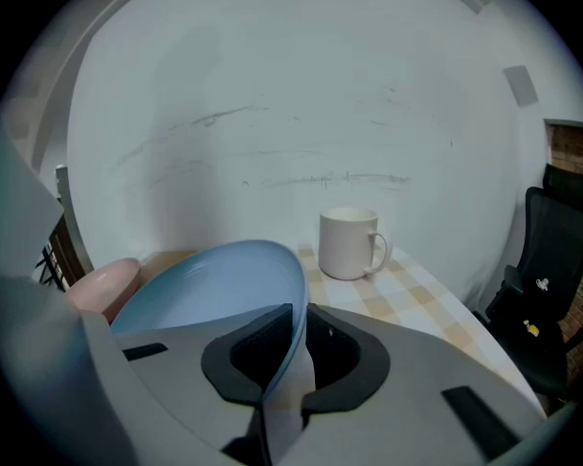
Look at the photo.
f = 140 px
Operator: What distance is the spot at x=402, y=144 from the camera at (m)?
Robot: about 0.24 meters
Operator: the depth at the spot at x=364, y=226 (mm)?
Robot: about 160 millimeters
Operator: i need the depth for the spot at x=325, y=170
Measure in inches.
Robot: about 10 inches
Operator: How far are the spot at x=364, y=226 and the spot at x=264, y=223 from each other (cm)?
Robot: about 21 centimeters
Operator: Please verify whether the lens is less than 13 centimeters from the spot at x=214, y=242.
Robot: no
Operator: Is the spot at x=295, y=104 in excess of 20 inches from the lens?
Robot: no
